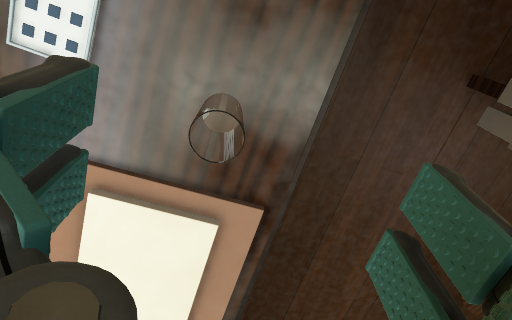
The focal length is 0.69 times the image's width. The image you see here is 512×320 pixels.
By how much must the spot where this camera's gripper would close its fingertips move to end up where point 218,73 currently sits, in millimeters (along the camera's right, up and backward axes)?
(-55, 138, -413)

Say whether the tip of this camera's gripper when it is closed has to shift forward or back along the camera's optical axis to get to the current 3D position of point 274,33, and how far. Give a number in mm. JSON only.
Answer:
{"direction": "forward", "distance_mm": 392}

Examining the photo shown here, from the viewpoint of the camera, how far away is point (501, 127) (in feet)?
4.150

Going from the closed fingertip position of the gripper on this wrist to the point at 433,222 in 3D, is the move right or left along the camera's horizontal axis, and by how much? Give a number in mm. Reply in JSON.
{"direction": "right", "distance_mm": 58}

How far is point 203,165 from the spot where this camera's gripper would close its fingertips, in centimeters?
48.4

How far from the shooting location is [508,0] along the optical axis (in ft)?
4.874

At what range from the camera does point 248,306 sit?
2.152 metres

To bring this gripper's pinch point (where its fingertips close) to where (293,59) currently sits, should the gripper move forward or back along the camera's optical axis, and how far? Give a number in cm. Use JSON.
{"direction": "forward", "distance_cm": 40.8}

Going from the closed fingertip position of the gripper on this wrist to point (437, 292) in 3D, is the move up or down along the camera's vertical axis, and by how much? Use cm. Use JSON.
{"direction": "down", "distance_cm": 3.4}

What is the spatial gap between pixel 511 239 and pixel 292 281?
2112mm

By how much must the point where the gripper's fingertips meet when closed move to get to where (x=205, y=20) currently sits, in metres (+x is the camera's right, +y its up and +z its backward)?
(-0.070, 0.206, -0.382)

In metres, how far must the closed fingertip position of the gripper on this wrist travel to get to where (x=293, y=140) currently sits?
0.467

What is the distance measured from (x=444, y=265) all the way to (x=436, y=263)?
225.0 cm

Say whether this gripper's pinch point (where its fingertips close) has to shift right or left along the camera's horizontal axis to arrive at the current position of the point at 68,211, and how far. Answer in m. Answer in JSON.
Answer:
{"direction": "left", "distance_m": 0.060}

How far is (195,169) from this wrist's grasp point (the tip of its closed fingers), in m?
0.489

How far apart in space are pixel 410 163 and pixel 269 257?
89.9cm

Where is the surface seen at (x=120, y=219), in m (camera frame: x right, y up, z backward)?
(-0.228, -0.100, -0.604)

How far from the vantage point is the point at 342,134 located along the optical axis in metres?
1.712

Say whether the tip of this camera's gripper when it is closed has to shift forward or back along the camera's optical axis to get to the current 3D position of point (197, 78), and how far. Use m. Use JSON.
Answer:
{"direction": "forward", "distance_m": 0.416}

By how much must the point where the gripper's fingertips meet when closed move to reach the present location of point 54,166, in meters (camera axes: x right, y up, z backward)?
(-0.059, 0.005, 0.021)
